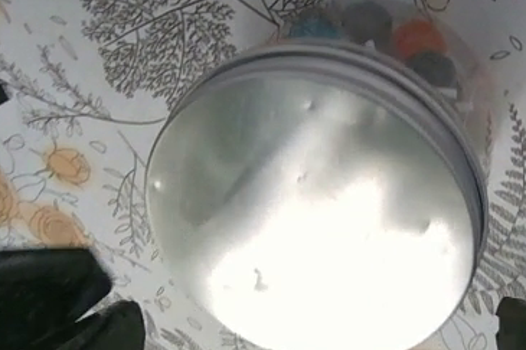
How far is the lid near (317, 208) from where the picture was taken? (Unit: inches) The depth is 5.5 inches.
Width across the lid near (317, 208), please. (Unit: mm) It's about 77 millimeters across.
